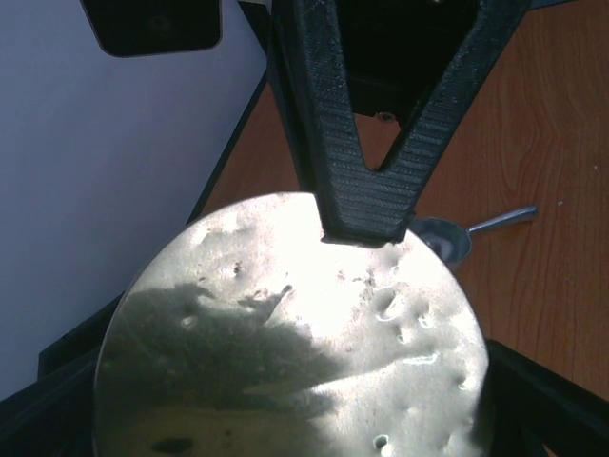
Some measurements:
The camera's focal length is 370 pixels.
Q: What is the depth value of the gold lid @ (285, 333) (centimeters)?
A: About 7.7 cm.
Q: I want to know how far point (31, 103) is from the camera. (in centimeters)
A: About 36.9 cm.
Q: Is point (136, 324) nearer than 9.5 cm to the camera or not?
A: Yep.
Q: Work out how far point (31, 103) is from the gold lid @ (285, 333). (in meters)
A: About 0.423 m.
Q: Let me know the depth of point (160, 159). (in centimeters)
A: About 51.0 cm.
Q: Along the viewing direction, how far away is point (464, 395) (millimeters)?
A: About 76 mm.
